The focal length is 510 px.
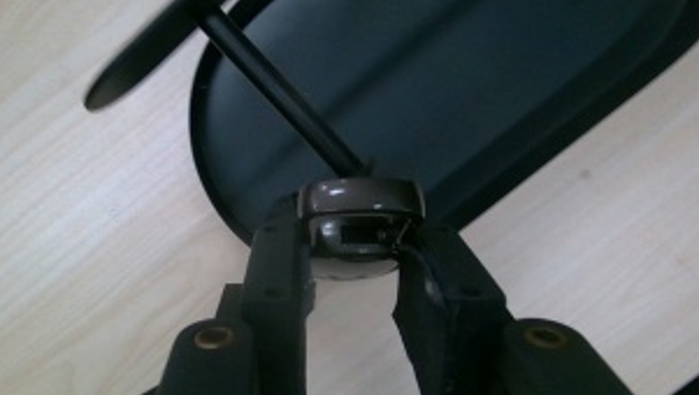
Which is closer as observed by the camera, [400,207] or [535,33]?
[400,207]

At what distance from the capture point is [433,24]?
26.9 centimetres

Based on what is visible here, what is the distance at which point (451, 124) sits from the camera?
0.916 ft

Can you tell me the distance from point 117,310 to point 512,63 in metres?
0.251

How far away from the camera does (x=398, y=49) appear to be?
269 mm

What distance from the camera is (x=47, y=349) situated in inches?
10.27

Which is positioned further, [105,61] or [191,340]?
[105,61]

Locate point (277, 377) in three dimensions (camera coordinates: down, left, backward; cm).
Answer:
(2.7, 1.1, -7.4)

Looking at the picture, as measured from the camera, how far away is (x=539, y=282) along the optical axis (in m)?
0.301

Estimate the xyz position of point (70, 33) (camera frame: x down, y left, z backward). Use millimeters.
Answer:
(-82, 139, -243)

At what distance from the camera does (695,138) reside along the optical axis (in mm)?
303

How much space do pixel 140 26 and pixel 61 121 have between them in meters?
0.063

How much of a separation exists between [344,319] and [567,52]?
18.8 centimetres

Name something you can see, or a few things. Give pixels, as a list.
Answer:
- small glossy dark brown fob (363, 219)

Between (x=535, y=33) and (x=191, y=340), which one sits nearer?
(x=191, y=340)

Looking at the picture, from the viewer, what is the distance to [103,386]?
26.9 cm

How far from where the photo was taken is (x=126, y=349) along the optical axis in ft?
0.879

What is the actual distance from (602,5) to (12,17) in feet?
0.990
